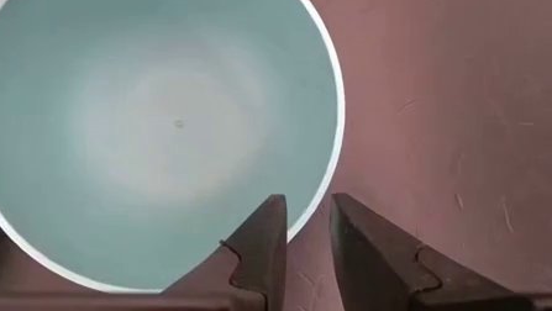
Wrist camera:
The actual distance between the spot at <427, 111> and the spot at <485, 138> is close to 4.5 centimetres.
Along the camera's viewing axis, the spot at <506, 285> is 27.8 centimetres out.
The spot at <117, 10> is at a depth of 19.2 centimetres.
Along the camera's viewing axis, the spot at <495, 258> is 27.9 centimetres out.
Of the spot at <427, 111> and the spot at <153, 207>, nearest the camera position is the spot at <153, 207>.
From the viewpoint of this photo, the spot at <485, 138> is 28.2 centimetres away.
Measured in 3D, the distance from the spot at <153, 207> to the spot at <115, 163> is 3.3 centimetres.
